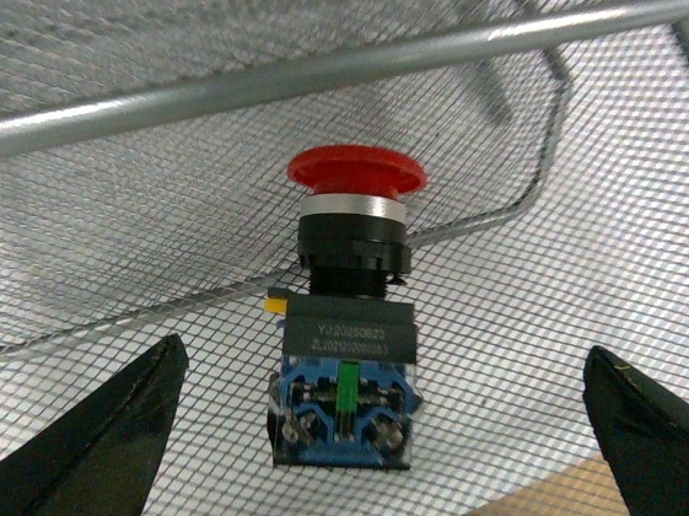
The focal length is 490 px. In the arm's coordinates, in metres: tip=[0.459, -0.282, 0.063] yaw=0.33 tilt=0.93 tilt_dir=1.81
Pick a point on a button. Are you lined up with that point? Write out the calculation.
Button: pixel (348, 306)
Spot straight below the gripper: (366, 348)
Offset right in the image ≈ -0.004 m
Offset up in the image ≈ 0.010 m
Image right, in the arm's axes = (cos(yaw), sin(yaw)) = (cos(0.33), sin(0.33)) = (0.946, 0.324)
Image up, in the arm's axes = (-sin(yaw), cos(yaw)) = (-0.324, 0.946)
Move = offset right × image right + offset up × image up = -0.004 × (0.946, 0.324) + 0.010 × (-0.324, 0.946) = (-0.007, 0.008) m
Goal = tip + move = (0.459, -0.282) + (-0.007, 0.008) = (0.452, -0.274) m
Length of the move = √((-0.007)² + 0.008²) = 0.011 m
Lined up (within 0.02 m)? 0.011 < 0.02, so yes
